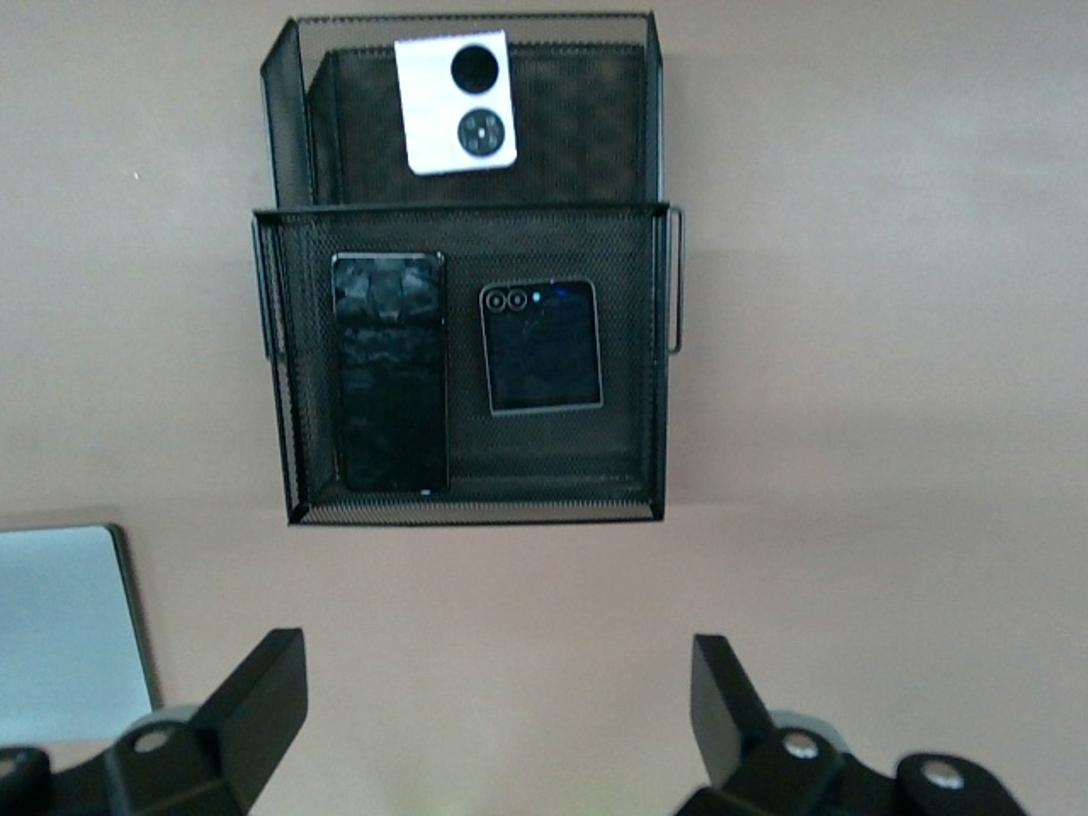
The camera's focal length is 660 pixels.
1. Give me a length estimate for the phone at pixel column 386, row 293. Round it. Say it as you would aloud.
six inches
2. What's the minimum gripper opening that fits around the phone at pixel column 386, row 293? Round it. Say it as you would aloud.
three inches
